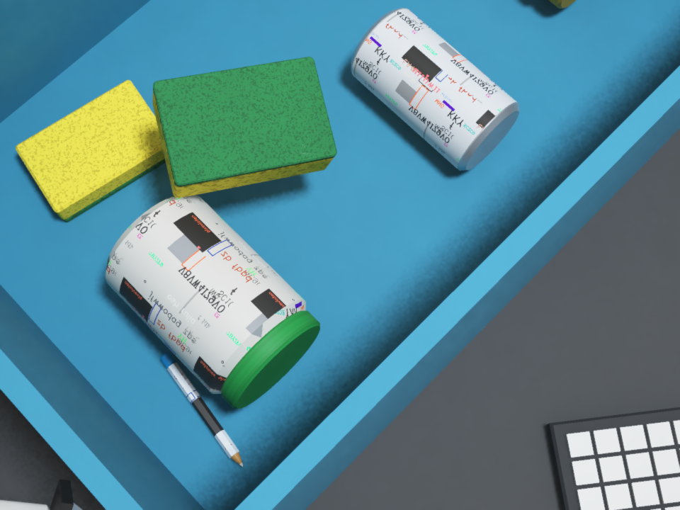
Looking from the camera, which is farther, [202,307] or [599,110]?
[599,110]

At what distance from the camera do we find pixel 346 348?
0.660m

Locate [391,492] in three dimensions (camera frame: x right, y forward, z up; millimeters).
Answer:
(36, 632, -168)

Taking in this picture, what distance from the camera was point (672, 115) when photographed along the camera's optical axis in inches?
21.00

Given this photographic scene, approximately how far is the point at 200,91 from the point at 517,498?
35.7cm

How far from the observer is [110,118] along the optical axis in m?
0.689

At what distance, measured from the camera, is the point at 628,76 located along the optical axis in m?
0.724

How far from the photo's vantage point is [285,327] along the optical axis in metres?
0.581

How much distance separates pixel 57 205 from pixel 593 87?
43.2 centimetres

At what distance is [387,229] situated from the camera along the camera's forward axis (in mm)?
687

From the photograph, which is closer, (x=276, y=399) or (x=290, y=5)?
(x=276, y=399)

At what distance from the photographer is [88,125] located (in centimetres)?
68.8

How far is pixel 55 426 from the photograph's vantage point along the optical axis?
0.430m

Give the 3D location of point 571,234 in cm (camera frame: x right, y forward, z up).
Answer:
(16.8, 64.6, 1.5)

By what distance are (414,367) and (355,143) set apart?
12.00 inches

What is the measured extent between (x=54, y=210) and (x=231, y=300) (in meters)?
0.181

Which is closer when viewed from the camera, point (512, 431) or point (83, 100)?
point (512, 431)

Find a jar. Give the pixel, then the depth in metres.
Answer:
(211,299), 0.580 metres
